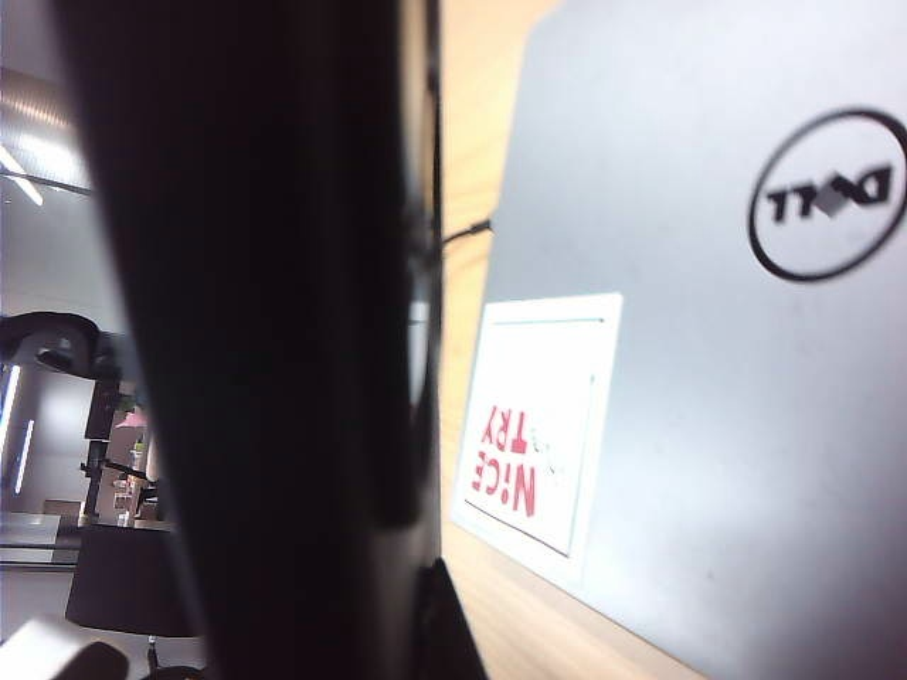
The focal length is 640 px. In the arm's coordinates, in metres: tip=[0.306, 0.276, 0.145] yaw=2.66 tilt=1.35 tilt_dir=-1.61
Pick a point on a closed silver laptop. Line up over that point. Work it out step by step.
Closed silver laptop: at (736, 424)
Going straight down, the gripper lands at: (805, 633)
Offset right in the image ≈ -0.004 m
Offset up in the image ≈ 0.046 m
Image right, in the arm's axes = (cos(yaw), sin(yaw)) = (cos(2.66), sin(2.66)) = (-0.886, 0.463)
Image up, in the arm's axes = (-sin(yaw), cos(yaw)) = (-0.463, -0.886)
Move = offset right × image right + offset up × image up = -0.004 × (-0.886, 0.463) + 0.046 × (-0.463, -0.886) = (-0.018, -0.043) m
Target = tip + move = (0.306, 0.276) + (-0.018, -0.043) = (0.288, 0.233) m
Length of the move = √((-0.018)² + (-0.043)²) = 0.047 m
Lined up before moving (within 0.02 m)? 0.047 ≥ 0.02, so no
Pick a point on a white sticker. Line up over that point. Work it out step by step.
White sticker: at (537, 432)
Going straight down, the gripper lands at: (805, 633)
Offset right in the image ≈ -0.085 m
Offset up in the image ≈ 0.072 m
Image right, in the arm's axes = (cos(yaw), sin(yaw)) = (cos(2.66), sin(2.66)) = (-0.886, 0.463)
Image up, in the arm's axes = (-sin(yaw), cos(yaw)) = (-0.463, -0.886)
Move = offset right × image right + offset up × image up = -0.085 × (-0.886, 0.463) + 0.072 × (-0.463, -0.886) = (0.042, -0.103) m
Target = tip + move = (0.306, 0.276) + (0.042, -0.103) = (0.348, 0.173) m
Length of the move = √(0.042² + (-0.103)²) = 0.111 m
Lined up before moving (within 0.02 m)? 0.111 ≥ 0.02, so no
